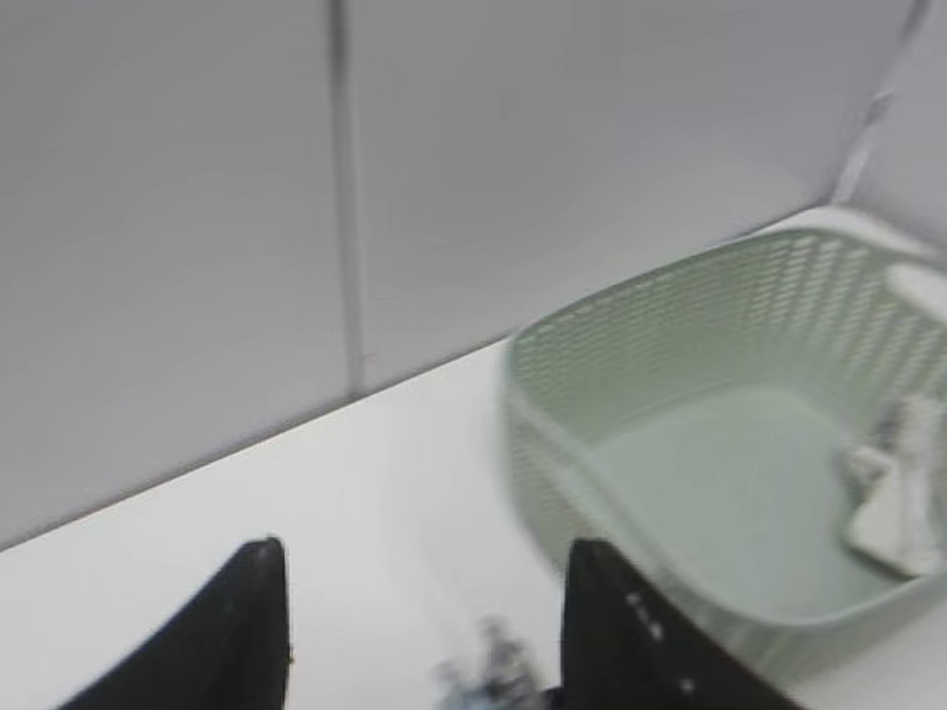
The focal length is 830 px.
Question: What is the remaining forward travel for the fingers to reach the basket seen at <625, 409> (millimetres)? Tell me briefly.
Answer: 284 mm forward.

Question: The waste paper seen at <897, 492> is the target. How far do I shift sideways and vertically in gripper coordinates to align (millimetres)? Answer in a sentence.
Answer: Go 212 mm to the right and 106 mm down.

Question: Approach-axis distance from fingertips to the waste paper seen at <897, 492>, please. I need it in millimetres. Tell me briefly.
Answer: 226 mm ahead.

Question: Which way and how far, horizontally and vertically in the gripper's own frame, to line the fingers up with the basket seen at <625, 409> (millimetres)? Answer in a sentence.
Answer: The alignment correction needed for the basket seen at <625, 409> in the gripper frame is 107 mm to the right and 92 mm down.

